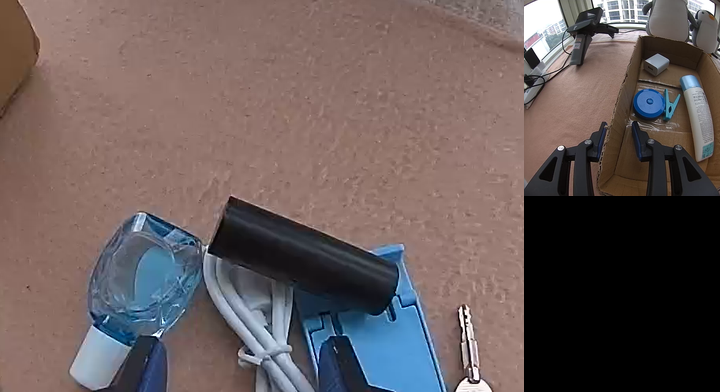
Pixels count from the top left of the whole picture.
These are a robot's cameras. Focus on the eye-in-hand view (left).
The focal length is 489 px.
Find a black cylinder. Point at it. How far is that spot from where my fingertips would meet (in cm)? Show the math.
Where the fingertips would meet: at (244, 358), depth ≈ 12.9 cm
Black cylinder: at (302, 264), depth ≈ 12.6 cm
Ahead = object depth − fingertip depth = 12.6 − 12.9 = -0.3 cm
Right of the fingertips ≈ 1.5 cm
Down from the fingertips ≈ -2.6 cm
Distance = √(ahead² + right² + down²) = √((-0.3)² + 1.5² + (-2.6)²) = 3.0 cm
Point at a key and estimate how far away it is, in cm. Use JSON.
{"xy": [473, 387], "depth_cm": 12.7}
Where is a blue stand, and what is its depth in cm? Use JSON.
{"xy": [397, 347], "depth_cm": 13.3}
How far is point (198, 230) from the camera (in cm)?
16.0
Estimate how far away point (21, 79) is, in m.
0.189
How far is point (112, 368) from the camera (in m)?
0.135
